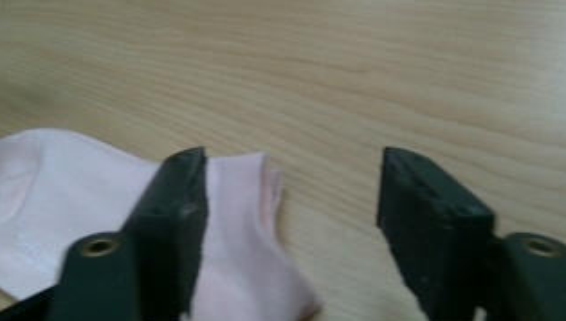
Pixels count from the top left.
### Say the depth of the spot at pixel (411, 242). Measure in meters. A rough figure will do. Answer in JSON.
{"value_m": 0.08}

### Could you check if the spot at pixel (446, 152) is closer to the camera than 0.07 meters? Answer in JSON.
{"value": false}

